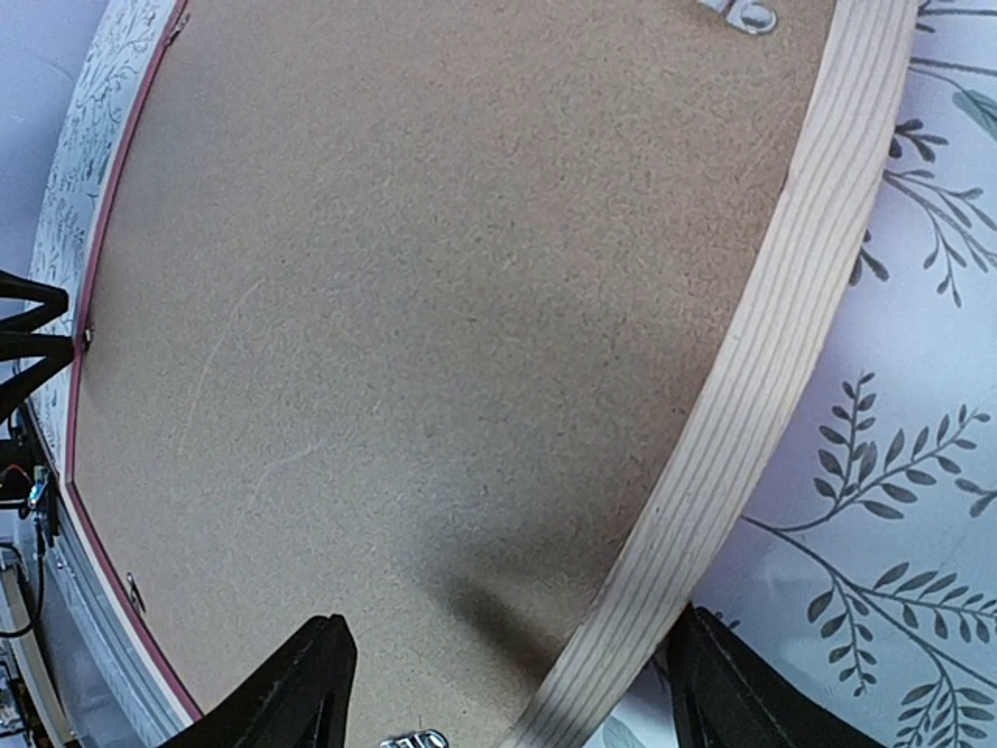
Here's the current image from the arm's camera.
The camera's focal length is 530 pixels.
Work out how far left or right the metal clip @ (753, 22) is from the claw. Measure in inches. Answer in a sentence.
Relative to the jaws, the side-to-side position of the metal clip @ (753, 22) is 2.0 inches to the right.
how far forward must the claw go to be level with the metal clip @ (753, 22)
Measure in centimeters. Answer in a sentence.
Along where the gripper points, the separation between its tips and the metal clip @ (753, 22) is 4.7 centimeters.
